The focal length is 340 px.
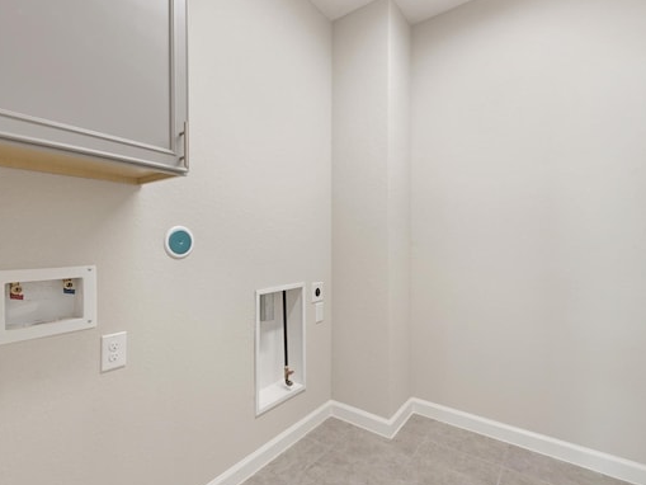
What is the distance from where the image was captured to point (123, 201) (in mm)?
1241

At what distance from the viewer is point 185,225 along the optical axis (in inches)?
57.2

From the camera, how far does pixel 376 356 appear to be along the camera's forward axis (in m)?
2.18

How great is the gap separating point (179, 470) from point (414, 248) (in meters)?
1.86

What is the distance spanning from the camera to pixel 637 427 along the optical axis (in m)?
1.75

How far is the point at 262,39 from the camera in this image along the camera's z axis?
5.98ft

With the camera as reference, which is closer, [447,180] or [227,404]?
[227,404]

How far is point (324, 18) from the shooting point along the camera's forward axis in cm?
232

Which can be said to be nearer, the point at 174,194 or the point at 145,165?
the point at 145,165

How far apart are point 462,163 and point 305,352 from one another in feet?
5.24

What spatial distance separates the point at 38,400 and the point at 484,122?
8.38 feet

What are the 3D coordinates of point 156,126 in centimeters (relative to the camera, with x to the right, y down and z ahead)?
(-49, -34, 99)

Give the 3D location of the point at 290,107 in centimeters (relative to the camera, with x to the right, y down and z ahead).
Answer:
(-20, -81, 202)

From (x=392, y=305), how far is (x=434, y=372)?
626mm

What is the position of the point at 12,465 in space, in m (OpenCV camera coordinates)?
(-0.94, 0.67, 0.99)

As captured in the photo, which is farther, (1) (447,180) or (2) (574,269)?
(1) (447,180)

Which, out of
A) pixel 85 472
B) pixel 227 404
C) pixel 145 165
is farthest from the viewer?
pixel 227 404

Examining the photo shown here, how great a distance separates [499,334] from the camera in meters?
2.12

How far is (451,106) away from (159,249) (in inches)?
79.3

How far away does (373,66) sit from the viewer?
2.18 meters

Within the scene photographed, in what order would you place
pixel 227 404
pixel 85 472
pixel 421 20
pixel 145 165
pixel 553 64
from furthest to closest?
pixel 421 20 → pixel 553 64 → pixel 227 404 → pixel 85 472 → pixel 145 165

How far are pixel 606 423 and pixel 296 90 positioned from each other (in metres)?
2.54

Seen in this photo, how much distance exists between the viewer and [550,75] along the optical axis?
77.5 inches
